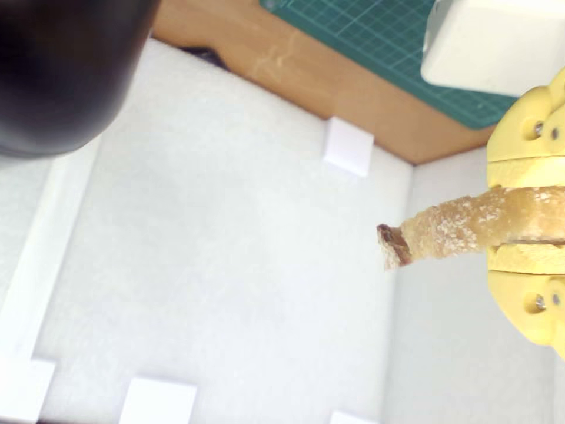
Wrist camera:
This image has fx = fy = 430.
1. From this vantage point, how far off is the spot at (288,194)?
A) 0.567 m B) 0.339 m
A) 0.567 m
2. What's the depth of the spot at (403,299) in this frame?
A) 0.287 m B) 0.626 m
B) 0.626 m
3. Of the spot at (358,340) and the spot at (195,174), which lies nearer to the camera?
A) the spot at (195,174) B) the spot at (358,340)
A) the spot at (195,174)
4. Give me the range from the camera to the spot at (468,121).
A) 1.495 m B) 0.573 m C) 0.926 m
B) 0.573 m
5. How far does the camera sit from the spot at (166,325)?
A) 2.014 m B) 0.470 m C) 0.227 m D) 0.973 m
B) 0.470 m
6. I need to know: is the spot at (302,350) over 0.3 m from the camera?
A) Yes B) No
A) Yes
